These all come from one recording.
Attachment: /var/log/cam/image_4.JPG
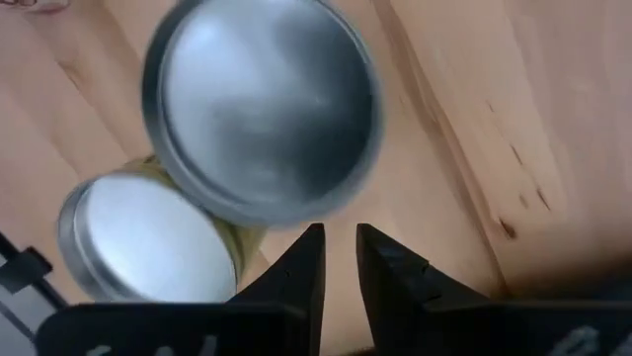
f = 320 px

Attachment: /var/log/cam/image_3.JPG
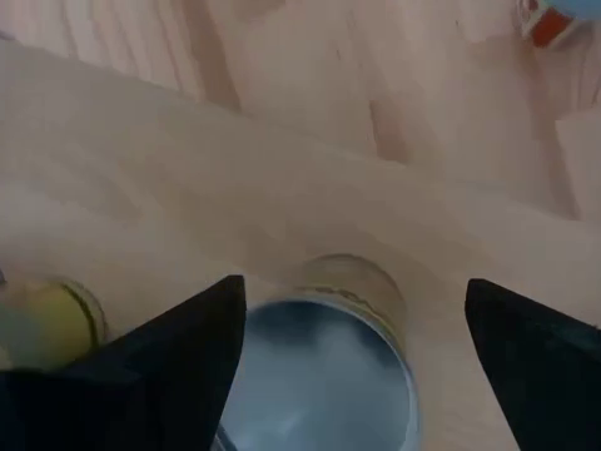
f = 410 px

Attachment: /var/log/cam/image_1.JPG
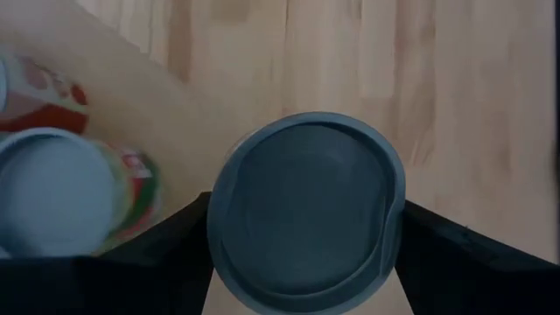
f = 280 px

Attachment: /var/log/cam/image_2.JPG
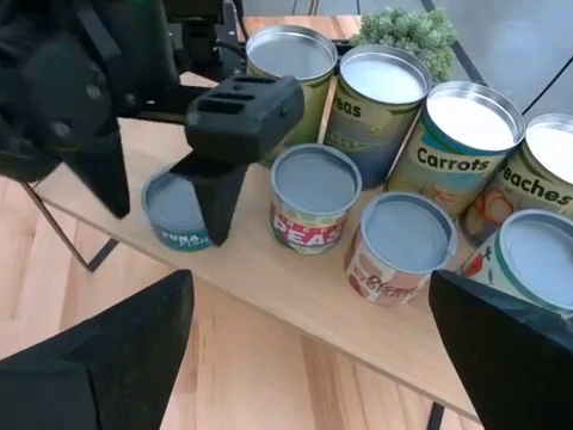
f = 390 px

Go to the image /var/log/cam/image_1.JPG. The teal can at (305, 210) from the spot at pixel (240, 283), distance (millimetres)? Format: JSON {"answer_mm": 30}
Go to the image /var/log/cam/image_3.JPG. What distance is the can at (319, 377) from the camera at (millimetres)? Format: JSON {"answer_mm": 113}
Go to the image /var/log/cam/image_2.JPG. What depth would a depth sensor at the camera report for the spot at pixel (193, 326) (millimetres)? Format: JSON {"answer_mm": 407}
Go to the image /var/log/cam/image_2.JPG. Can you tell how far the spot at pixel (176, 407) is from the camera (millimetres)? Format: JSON {"answer_mm": 363}
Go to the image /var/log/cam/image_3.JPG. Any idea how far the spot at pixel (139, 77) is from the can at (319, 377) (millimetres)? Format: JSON {"answer_mm": 364}
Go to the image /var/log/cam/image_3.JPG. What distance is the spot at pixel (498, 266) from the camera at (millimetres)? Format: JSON {"answer_mm": 194}
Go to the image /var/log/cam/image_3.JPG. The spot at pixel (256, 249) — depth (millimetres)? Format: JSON {"answer_mm": 219}
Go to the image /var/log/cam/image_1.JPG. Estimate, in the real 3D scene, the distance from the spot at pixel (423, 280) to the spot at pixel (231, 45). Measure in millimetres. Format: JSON {"answer_mm": 322}
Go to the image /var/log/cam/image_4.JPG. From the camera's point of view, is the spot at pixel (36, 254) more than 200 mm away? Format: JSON {"answer": true}
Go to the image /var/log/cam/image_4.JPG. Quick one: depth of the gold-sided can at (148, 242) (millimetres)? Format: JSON {"answer_mm": 114}
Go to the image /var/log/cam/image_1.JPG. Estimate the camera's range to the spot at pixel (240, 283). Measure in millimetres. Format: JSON {"answer_mm": 85}
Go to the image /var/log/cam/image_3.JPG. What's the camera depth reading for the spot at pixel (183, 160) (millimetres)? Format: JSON {"answer_mm": 225}
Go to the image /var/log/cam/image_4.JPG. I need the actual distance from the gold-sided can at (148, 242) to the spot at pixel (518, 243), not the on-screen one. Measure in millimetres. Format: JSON {"answer_mm": 195}
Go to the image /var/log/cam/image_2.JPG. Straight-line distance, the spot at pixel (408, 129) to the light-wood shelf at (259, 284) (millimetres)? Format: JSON {"answer_mm": 162}
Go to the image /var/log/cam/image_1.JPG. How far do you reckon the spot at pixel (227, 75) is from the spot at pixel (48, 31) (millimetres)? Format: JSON {"answer_mm": 174}
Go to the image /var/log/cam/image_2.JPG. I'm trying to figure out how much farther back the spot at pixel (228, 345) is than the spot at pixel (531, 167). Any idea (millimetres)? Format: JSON {"answer_mm": 150}
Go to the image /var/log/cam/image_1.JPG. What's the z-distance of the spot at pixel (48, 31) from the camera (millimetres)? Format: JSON {"answer_mm": 183}
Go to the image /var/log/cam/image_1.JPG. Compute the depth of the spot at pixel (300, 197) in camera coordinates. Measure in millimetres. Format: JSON {"answer_mm": 91}
